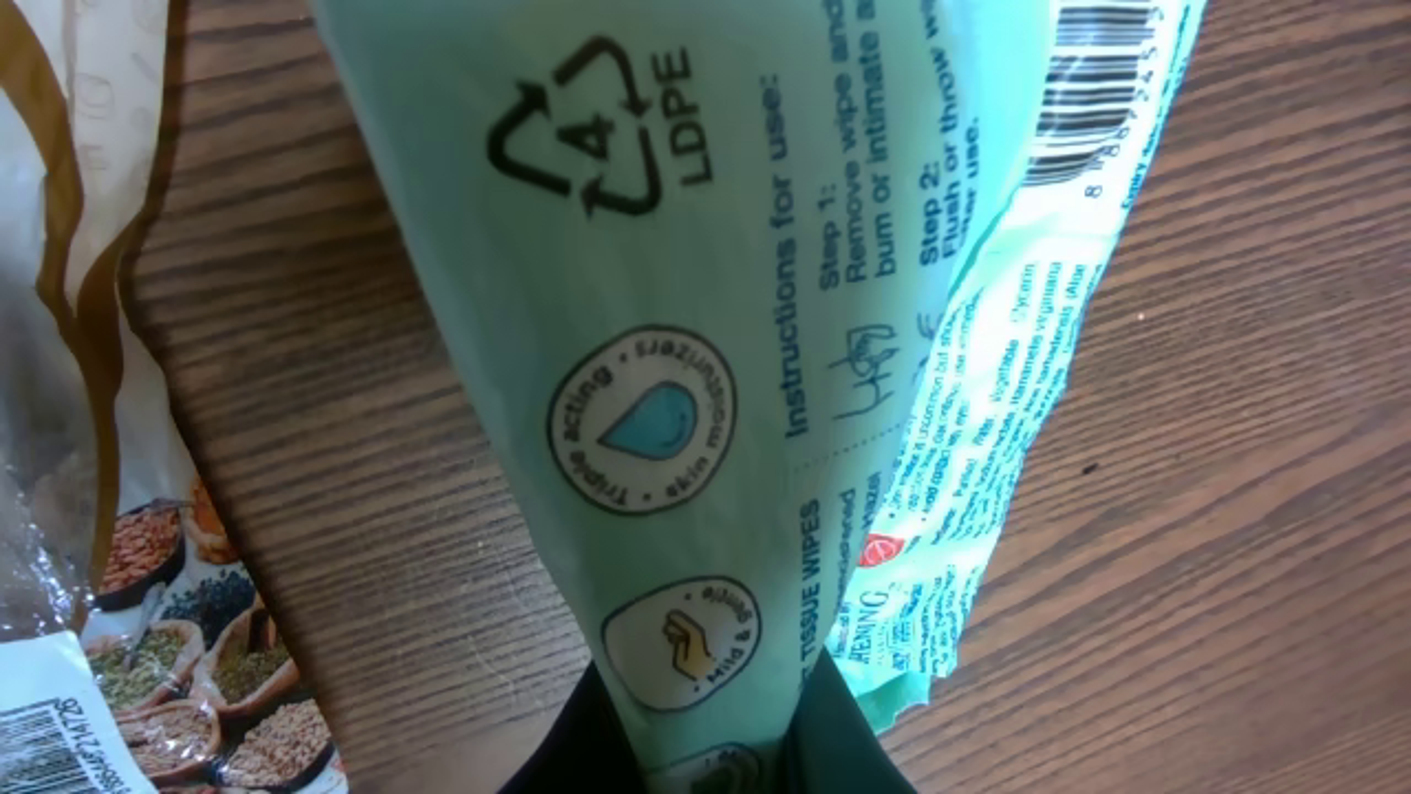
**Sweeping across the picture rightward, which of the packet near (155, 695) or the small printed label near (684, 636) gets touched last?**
The small printed label.

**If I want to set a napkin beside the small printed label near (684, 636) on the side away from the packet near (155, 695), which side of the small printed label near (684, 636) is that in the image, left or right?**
Right.

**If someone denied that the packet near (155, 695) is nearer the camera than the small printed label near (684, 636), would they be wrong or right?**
Right.

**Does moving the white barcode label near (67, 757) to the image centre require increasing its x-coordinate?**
Yes.

